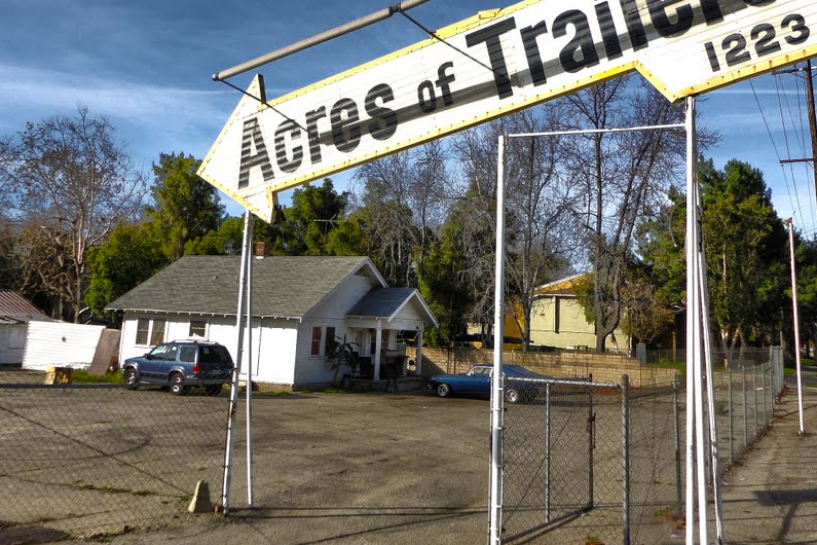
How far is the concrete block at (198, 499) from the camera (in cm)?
774.6
